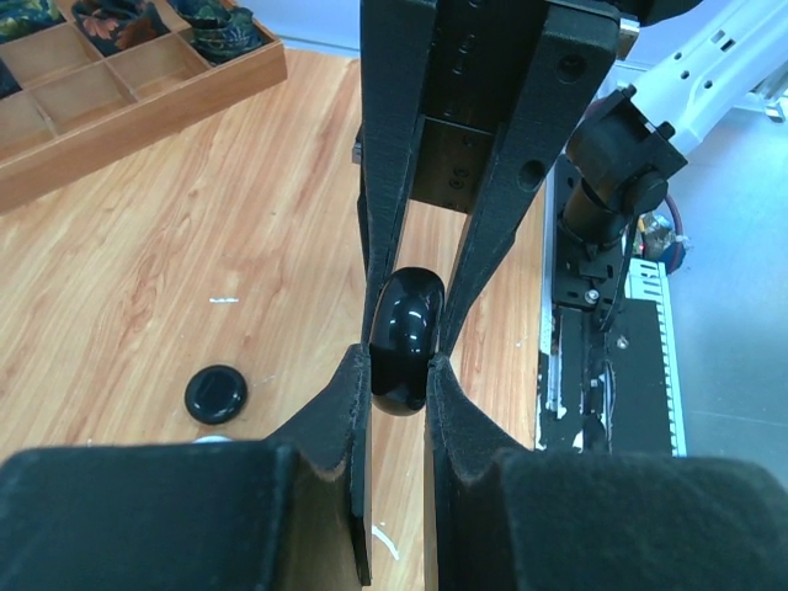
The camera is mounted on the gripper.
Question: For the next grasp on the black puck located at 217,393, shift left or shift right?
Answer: Left.

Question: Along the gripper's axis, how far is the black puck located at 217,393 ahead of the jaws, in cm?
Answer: Roughly 10.4 centimetres.

